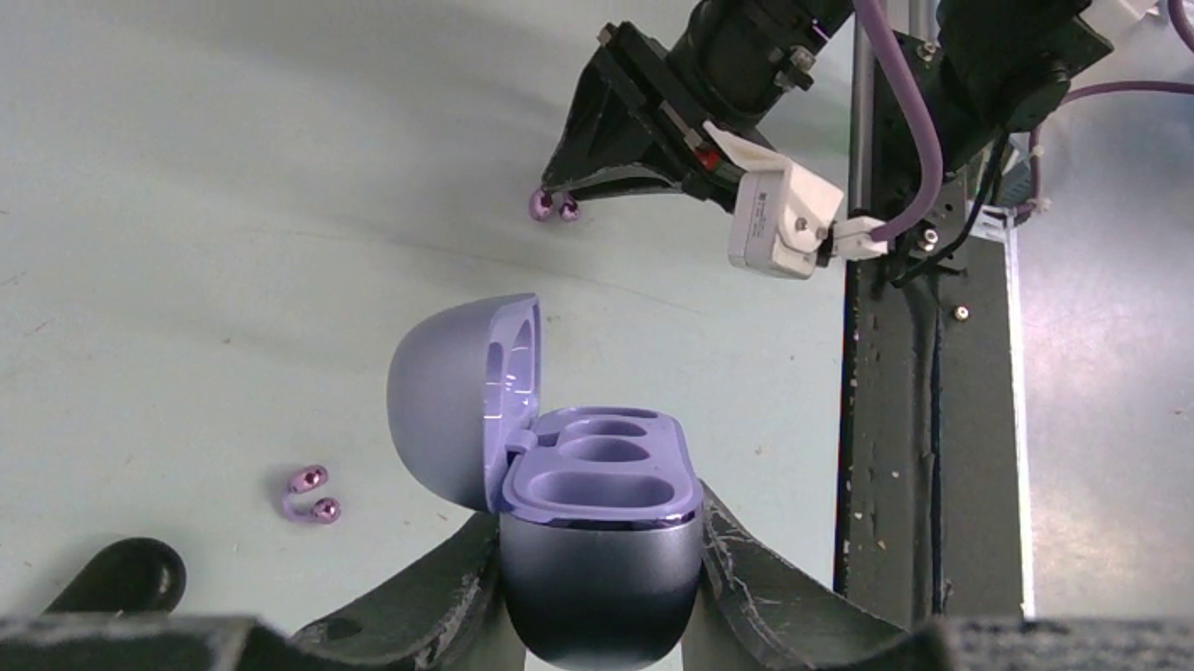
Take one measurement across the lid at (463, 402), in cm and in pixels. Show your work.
Real span ≈ 2.6 cm
Endpoints: (463, 305), (463, 504)
Apparent span = 504 - 305 = 199 px
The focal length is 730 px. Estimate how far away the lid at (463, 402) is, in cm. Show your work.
Distance from the camera = focal length * real span / apparent span = 730 * 2.6 / 199 = 9.5 cm
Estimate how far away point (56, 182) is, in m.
0.369
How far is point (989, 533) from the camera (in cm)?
44.0
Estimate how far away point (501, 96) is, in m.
0.456
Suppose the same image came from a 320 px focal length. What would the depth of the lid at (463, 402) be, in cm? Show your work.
Distance from the camera = focal length * real span / apparent span = 320 * 2.6 / 199 = 4.2 cm
